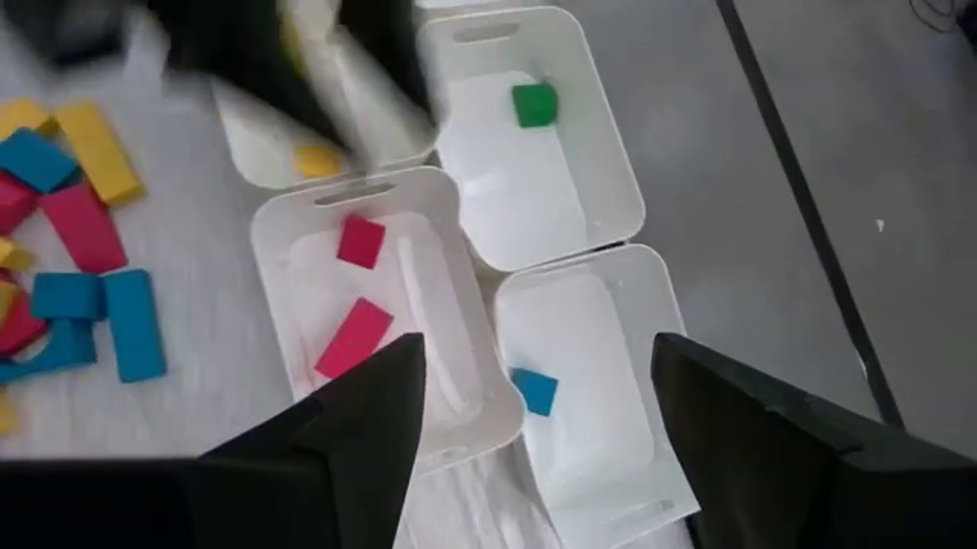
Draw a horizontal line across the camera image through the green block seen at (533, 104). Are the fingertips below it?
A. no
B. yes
B
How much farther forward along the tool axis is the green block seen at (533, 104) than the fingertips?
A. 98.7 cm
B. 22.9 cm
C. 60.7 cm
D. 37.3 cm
D
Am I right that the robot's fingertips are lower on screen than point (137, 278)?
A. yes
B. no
A
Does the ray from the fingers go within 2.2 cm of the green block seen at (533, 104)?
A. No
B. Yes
A
